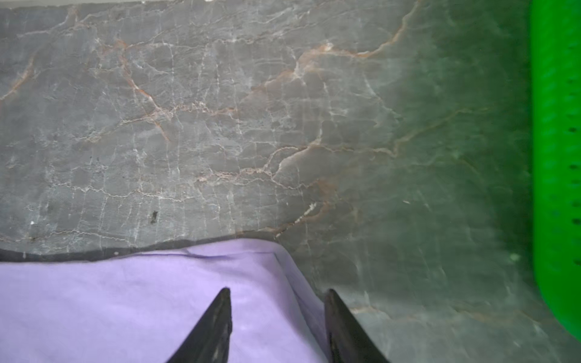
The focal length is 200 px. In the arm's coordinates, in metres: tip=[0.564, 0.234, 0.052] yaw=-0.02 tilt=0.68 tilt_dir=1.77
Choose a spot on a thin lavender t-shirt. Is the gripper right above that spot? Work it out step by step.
Thin lavender t-shirt: pixel (119, 309)
Where the gripper would land: (285, 278)
Offset right in the image ~ -0.117 m
Offset up in the image ~ -0.023 m
Image right, in the arm's axes = (cos(yaw), sin(yaw)) = (cos(-0.02), sin(-0.02)) = (1.000, -0.020)
Image up, in the arm's axes = (-sin(yaw), cos(yaw)) = (0.020, 1.000)
Move = offset right * image right + offset up * image up = -0.117 * (1.000, -0.020) + (-0.023) * (0.020, 1.000) = (-0.117, -0.021) m
New position = tip + move = (0.564, 0.234) + (-0.117, -0.021) = (0.447, 0.213) m
Length of the move = sqrt((-0.117)**2 + (-0.021)**2) = 0.119 m
Lined up (within 0.02 m)? 0.119 >= 0.02, so no
